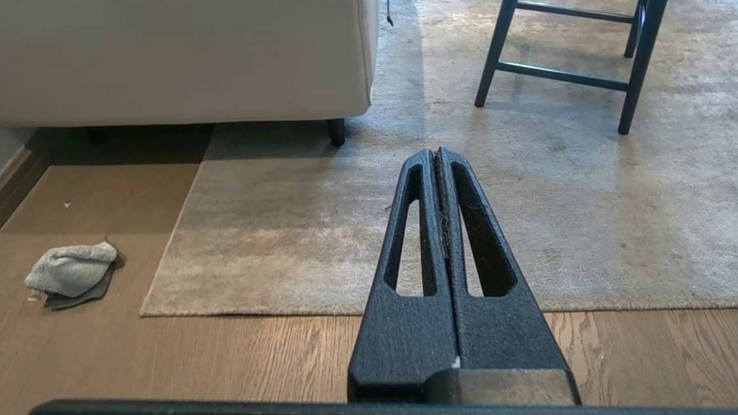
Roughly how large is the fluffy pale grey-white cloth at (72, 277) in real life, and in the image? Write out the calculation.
Actual size ≈ 9.7 cm
Endpoints: (68, 246), (75, 296)
Size in the image = √((75 - 68)² + (296 - 246)²) = 50 px
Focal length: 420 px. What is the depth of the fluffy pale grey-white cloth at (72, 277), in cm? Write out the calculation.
Distance = focal length · actual size / size in the image = 420 · 9.7 / 50 = 81.5 cm
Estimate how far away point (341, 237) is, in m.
0.889
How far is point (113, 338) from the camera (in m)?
0.775
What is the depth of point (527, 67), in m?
1.044
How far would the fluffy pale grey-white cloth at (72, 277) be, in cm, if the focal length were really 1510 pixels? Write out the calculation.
Distance = focal length · actual size / size in the image = 1510 · 9.7 / 50 = 292.9 cm
